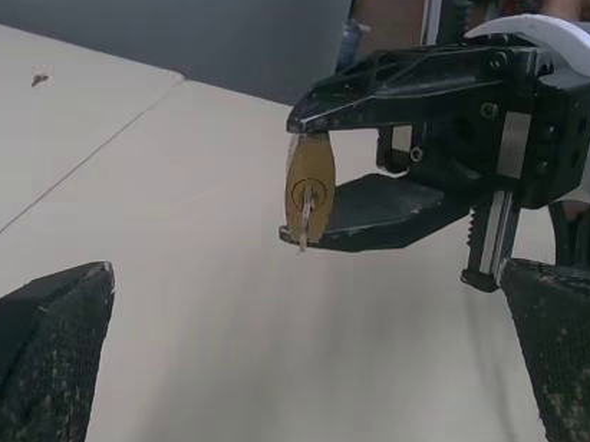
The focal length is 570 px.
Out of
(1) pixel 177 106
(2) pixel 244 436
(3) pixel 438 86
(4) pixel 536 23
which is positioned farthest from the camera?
(1) pixel 177 106

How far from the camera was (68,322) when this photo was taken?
77 millimetres

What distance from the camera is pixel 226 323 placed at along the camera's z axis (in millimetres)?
321

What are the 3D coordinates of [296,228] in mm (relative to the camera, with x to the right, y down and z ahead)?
(0, 2, 131)

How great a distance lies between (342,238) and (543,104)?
0.071 metres

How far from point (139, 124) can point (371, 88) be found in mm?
406

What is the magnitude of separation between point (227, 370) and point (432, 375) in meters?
0.116

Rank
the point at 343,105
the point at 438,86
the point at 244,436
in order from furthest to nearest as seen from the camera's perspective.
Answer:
the point at 244,436
the point at 438,86
the point at 343,105

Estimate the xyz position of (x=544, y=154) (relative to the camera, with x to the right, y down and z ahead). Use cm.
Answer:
(7.0, -1.9, 16.3)

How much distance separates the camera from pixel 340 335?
33.2 cm

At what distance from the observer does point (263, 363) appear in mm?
304

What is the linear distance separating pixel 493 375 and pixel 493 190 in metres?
0.190

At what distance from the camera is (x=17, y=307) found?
0.071 meters

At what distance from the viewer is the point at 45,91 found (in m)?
0.520

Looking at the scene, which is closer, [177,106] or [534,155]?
[534,155]

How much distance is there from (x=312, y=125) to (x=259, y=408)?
196mm

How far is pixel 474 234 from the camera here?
184 millimetres

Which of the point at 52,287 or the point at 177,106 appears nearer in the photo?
the point at 52,287

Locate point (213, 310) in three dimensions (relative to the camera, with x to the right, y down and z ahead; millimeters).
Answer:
(-48, 53, 328)

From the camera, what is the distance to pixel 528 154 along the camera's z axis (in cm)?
16.6

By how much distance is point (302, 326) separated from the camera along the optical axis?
0.331m

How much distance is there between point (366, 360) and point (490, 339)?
0.086 m

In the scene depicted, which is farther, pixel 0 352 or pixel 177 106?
pixel 177 106
